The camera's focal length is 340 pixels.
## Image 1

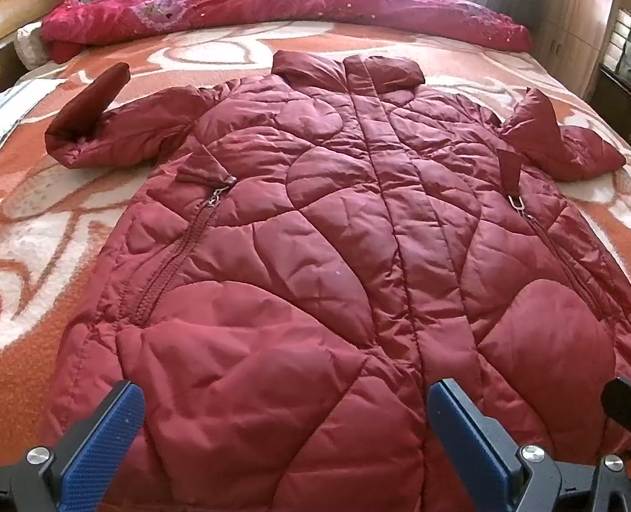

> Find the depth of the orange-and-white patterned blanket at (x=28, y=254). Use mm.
277
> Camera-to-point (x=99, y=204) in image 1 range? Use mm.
332
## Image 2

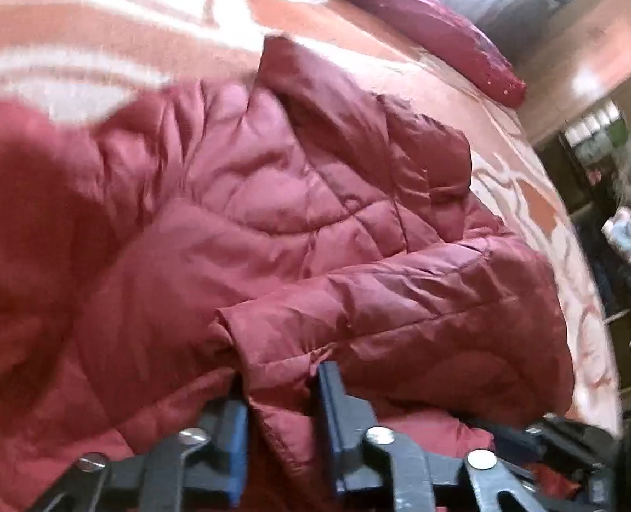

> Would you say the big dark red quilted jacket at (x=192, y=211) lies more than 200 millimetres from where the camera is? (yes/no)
no
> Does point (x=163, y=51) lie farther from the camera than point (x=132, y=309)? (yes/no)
yes
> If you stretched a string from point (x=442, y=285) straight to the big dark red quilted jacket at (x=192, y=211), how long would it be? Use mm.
124
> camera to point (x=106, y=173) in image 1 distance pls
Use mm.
372
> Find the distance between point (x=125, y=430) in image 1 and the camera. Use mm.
83
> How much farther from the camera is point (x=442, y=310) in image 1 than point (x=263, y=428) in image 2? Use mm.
119
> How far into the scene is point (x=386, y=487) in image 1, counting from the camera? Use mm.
145
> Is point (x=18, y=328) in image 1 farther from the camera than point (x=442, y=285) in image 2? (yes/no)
yes
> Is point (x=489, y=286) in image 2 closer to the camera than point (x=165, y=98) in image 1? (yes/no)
yes
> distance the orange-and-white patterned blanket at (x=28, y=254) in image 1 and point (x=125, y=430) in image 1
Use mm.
329
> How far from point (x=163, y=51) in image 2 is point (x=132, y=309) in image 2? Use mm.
306
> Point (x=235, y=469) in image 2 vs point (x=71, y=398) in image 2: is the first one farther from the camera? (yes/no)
no
